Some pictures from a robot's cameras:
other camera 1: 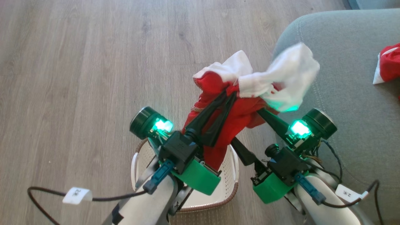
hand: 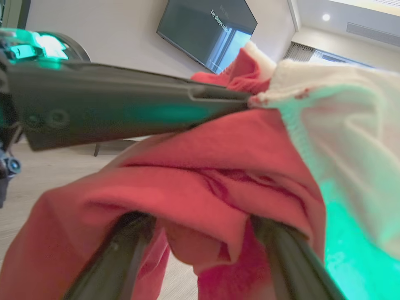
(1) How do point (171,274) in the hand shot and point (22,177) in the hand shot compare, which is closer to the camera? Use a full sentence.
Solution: Comparing point (171,274) in the hand shot and point (22,177) in the hand shot, the smaller distance from the camera belongs to point (171,274) in the hand shot.
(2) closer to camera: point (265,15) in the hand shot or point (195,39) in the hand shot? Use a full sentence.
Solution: Of point (265,15) in the hand shot and point (195,39) in the hand shot, the camera is closer to point (195,39) in the hand shot.
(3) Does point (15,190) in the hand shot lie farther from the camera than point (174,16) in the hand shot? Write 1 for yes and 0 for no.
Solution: 0
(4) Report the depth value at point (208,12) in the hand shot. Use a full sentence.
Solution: Measured from the camera, point (208,12) in the hand shot is 1.71 m away.
